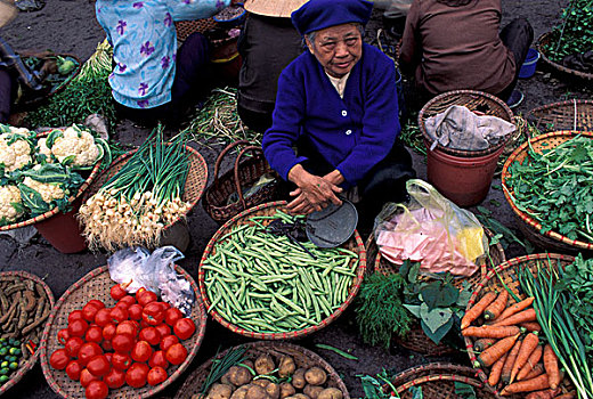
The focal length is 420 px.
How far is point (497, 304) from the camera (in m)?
2.41
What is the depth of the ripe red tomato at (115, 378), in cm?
244.7
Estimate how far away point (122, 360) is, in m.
2.47
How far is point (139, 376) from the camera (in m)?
2.41
